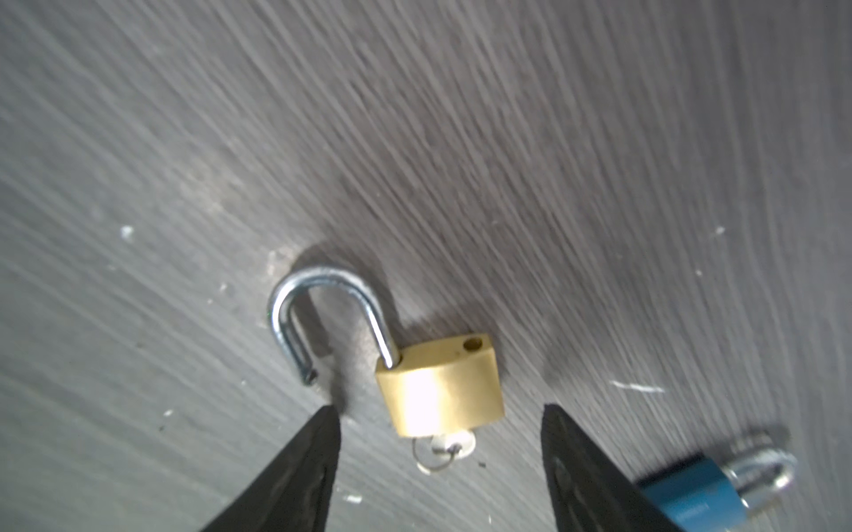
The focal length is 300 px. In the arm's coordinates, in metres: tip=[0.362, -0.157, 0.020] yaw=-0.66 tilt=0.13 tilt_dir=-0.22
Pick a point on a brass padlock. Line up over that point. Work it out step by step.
Brass padlock: pixel (439, 381)
Going straight down, the gripper lands at: (434, 426)
Gap right in the picture ≈ 0.001 m
Gap up in the picture ≈ 0.020 m
Picture right, in the arm's axes = (cos(yaw), sin(yaw)) = (cos(-0.66), sin(-0.66)) = (0.790, -0.613)
Picture up, in the arm's axes = (-sin(yaw), cos(yaw)) = (0.613, 0.790)
Move = gap right × picture right + gap up × picture up = 0.001 × (0.790, -0.613) + 0.020 × (0.613, 0.790) = (0.013, 0.015) m
Target = tip + move = (0.362, -0.157) + (0.013, 0.015) = (0.375, -0.142) m
Distance to move = √(0.013² + 0.015²) = 0.01985 m
Lined up before moving (within 0.02 m)? 0.01985 < 0.02, so yes
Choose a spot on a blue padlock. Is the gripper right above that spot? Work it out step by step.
Blue padlock: pixel (708, 497)
Going straight down, the gripper lands at: (434, 426)
Gap right in the picture ≈ 0.108 m
Gap up in the picture ≈ -0.046 m
Picture right, in the arm's axes = (cos(yaw), sin(yaw)) = (cos(-0.66), sin(-0.66)) = (0.790, -0.613)
Picture up, in the arm's axes = (-sin(yaw), cos(yaw)) = (0.613, 0.790)
Move = gap right × picture right + gap up × picture up = 0.108 × (0.790, -0.613) + (-0.046) × (0.613, 0.790) = (0.057, -0.103) m
Target = tip + move = (0.362, -0.157) + (0.057, -0.103) = (0.419, -0.260) m
Distance to move = √(0.057² + (-0.103)²) = 0.118 m
Lined up (within 0.02 m)? 0.118 ≥ 0.02, so no
